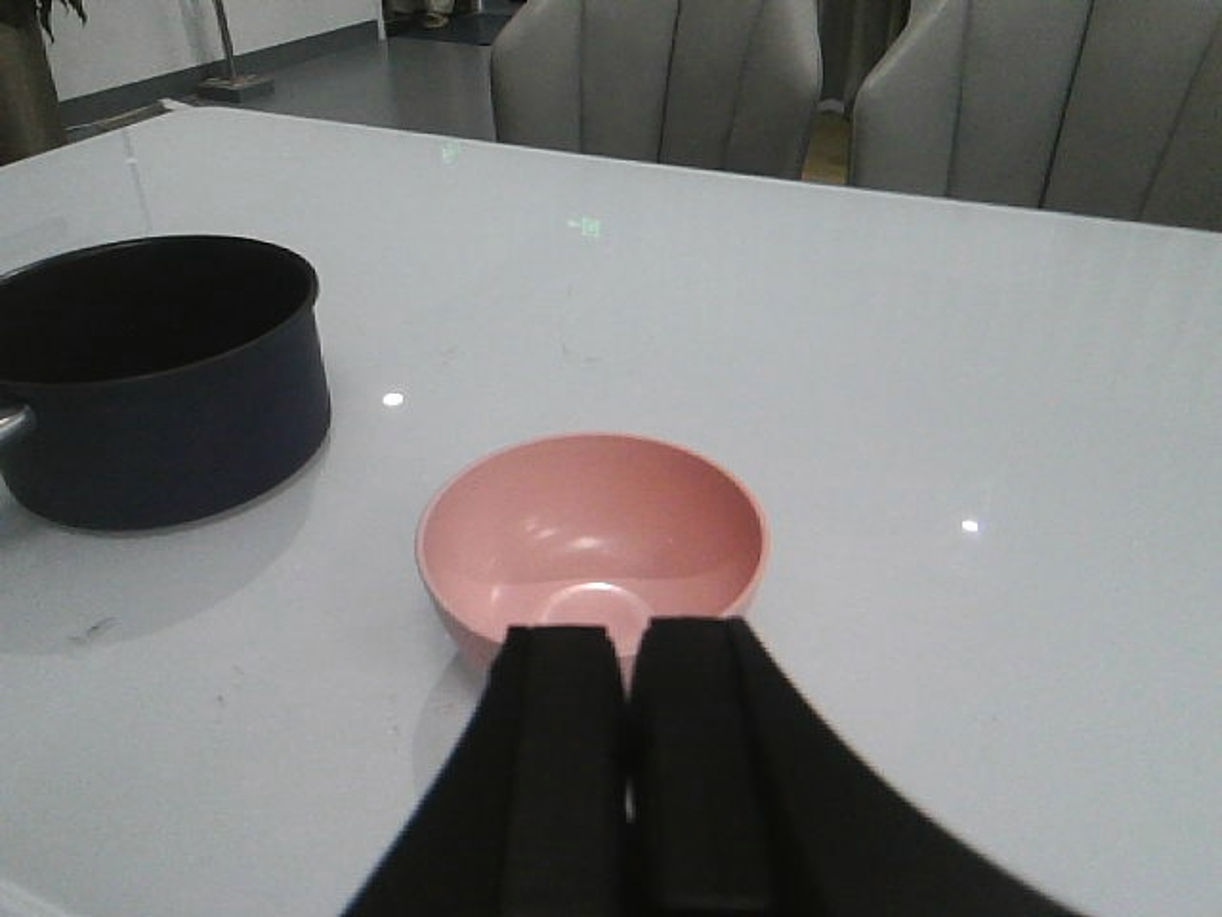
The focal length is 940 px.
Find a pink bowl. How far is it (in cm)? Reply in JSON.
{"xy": [613, 530], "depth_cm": 42.3}
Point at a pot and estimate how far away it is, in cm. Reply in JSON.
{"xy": [163, 381], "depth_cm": 40.6}
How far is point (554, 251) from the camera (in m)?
0.752
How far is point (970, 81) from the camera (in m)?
1.169
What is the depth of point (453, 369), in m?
0.585
